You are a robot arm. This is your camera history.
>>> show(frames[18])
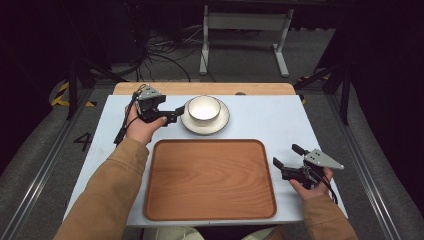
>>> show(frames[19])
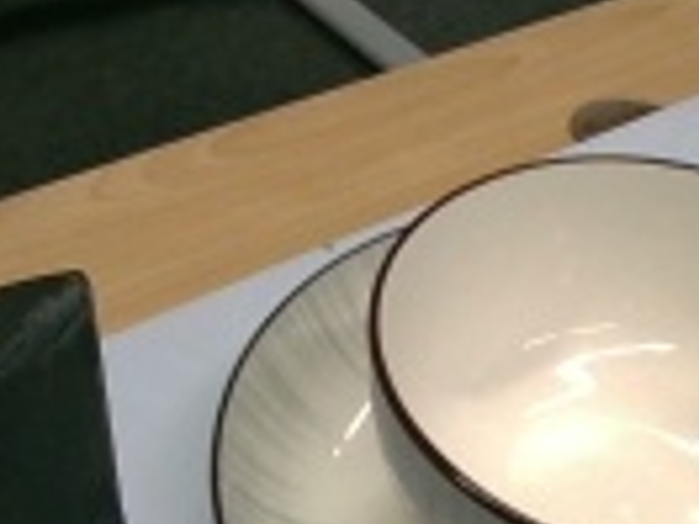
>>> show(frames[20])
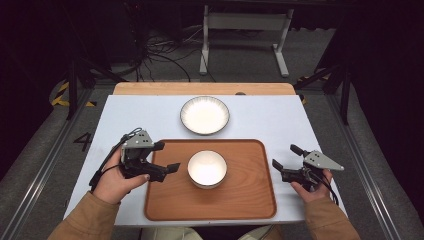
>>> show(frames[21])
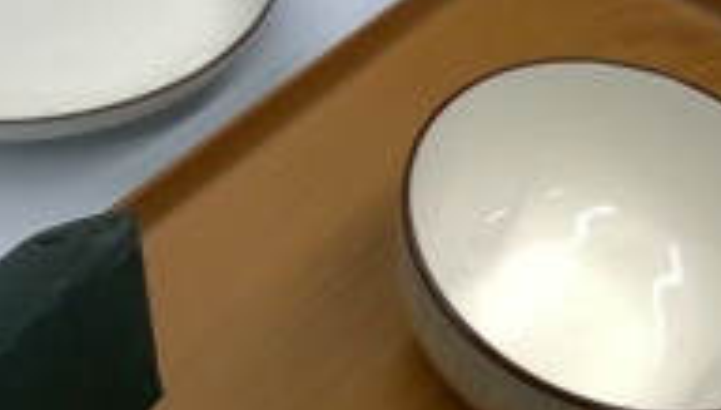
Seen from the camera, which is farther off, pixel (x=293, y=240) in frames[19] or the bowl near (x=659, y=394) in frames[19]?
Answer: pixel (x=293, y=240) in frames[19]
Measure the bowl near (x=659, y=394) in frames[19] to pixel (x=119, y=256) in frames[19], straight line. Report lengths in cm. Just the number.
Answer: 18.3
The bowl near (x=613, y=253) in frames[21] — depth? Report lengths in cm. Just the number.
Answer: 24.5
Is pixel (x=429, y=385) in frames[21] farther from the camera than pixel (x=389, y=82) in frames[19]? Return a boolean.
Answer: False
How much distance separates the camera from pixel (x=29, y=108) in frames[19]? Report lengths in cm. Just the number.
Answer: 163.6
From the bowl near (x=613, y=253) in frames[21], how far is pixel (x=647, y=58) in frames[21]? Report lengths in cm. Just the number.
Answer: 13.5
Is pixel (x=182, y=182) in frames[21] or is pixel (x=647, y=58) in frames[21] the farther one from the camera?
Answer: pixel (x=647, y=58) in frames[21]
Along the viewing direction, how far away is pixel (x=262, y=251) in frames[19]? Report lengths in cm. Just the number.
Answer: 38.8
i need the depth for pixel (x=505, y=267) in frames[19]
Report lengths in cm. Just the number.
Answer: 26.6
